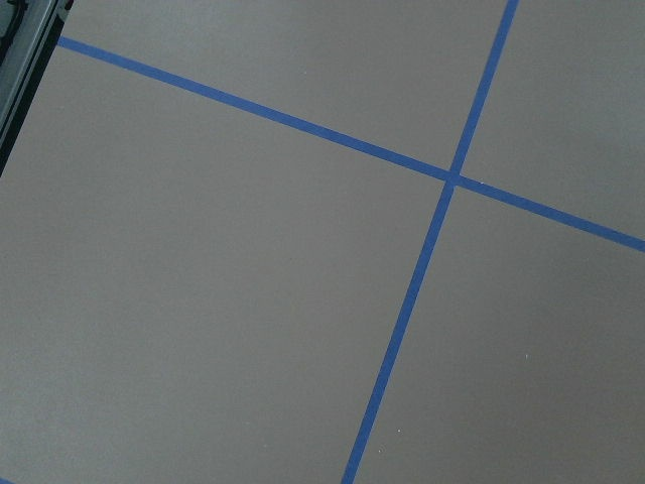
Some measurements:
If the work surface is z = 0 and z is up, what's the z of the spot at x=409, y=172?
~0.0cm
